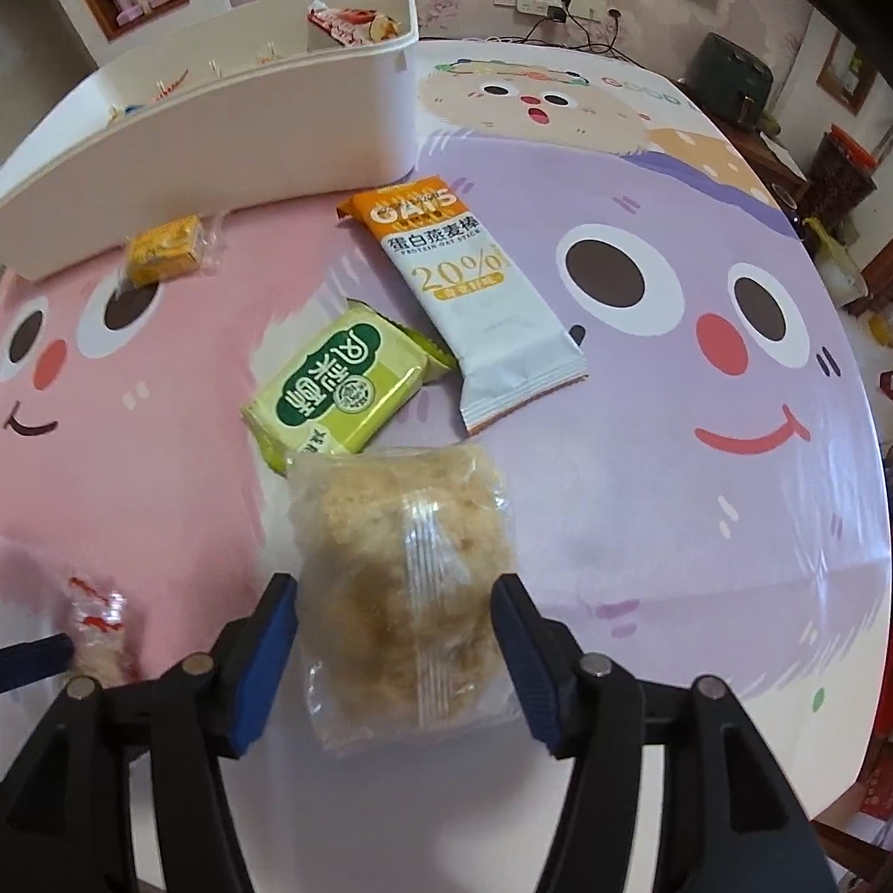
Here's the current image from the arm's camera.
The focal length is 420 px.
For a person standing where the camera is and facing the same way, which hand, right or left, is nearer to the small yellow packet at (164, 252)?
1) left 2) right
1)
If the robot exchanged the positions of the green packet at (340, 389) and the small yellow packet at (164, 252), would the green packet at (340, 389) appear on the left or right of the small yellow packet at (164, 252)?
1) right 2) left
2)
